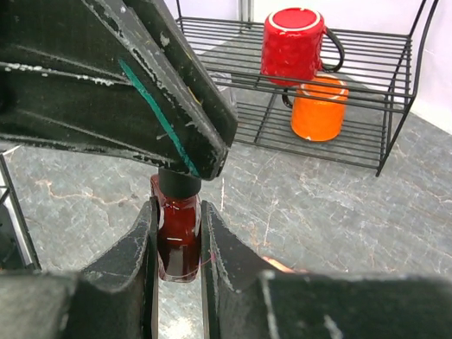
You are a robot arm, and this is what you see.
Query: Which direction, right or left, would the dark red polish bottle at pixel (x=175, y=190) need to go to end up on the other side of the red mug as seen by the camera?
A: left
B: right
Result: B
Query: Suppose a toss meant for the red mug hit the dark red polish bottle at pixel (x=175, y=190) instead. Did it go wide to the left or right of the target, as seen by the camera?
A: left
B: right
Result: A
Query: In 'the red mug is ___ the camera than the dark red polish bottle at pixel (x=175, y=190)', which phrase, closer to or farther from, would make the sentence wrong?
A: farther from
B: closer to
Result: B
